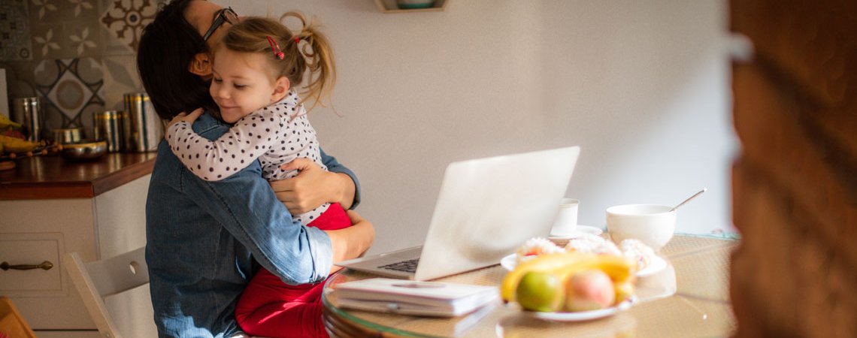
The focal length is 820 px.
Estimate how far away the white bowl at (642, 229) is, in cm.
141.9
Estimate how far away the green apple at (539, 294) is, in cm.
105.4
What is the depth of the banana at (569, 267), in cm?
110.2
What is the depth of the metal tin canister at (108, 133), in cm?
283.0
